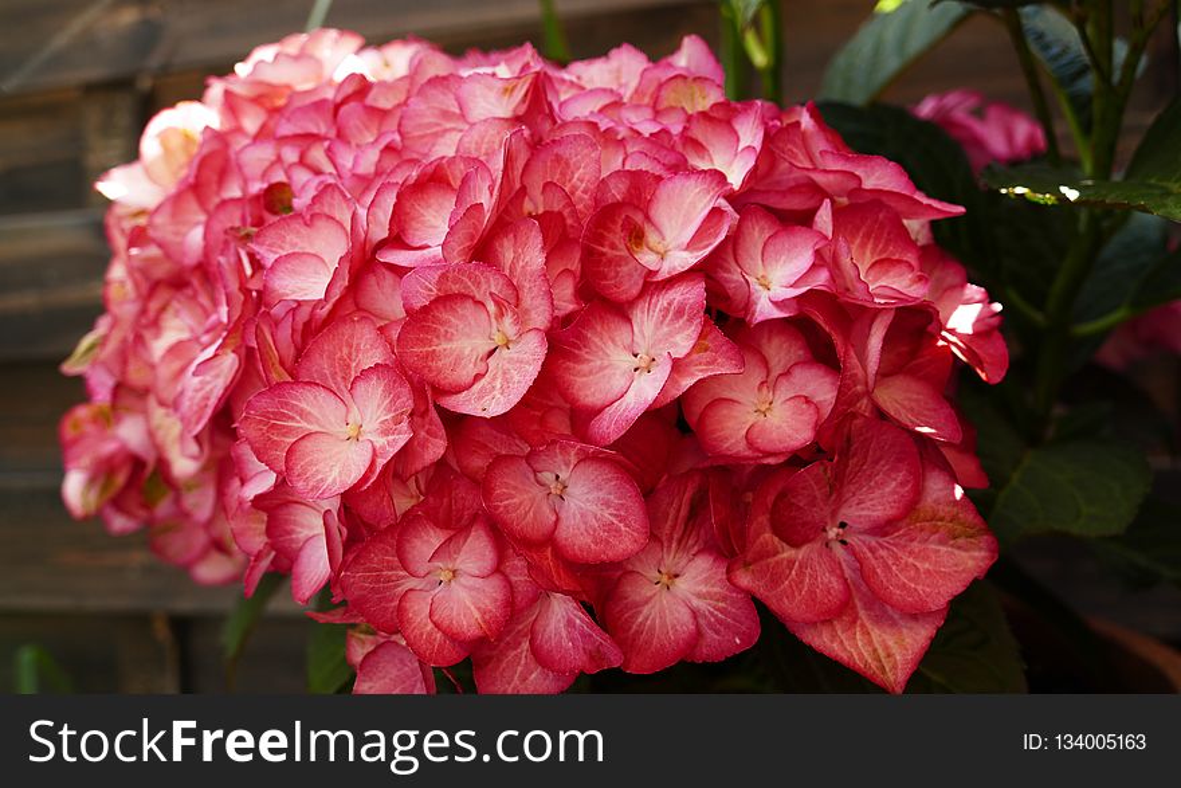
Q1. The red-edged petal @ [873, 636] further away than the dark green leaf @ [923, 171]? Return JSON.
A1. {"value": false}

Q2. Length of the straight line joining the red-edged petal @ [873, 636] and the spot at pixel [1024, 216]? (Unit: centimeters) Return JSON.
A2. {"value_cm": 16.5}

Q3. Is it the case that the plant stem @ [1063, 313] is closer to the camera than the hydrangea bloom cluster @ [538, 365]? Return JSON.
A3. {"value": false}

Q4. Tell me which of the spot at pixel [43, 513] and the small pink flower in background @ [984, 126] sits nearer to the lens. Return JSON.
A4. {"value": "small pink flower in background @ [984, 126]"}

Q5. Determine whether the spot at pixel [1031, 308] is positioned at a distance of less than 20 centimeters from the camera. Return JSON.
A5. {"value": false}

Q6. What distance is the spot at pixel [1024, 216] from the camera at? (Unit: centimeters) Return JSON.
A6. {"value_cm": 39.4}

